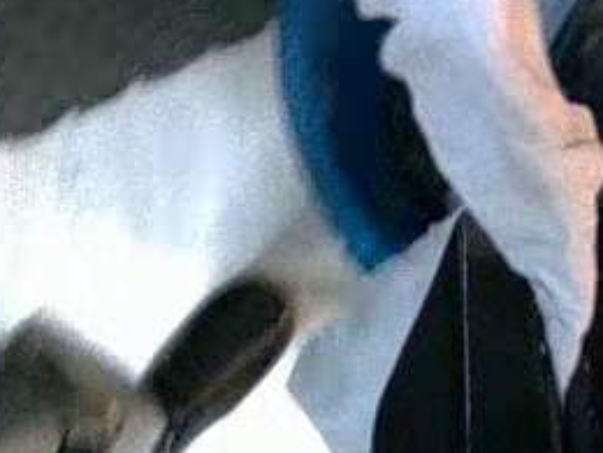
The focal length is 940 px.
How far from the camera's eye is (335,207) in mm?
370

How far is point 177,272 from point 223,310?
0.110m

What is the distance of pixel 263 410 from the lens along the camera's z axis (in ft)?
2.135

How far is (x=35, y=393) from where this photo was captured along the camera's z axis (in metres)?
0.375

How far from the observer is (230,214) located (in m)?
0.644

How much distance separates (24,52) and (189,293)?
0.206 metres

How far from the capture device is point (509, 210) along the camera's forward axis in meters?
0.080

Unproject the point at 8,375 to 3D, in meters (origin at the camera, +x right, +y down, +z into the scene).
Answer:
(-0.105, 0.052, 0.372)

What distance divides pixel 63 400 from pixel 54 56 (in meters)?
0.231

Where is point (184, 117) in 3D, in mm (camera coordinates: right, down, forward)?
(-77, -74, 646)

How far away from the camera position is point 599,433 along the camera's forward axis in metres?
0.070

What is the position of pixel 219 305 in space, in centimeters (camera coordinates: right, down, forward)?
(-4.4, 4.3, 55.3)

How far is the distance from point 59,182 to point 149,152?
6.7 cm

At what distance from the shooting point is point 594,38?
1.375ft

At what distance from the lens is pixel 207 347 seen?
56.5 cm

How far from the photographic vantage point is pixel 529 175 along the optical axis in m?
0.079
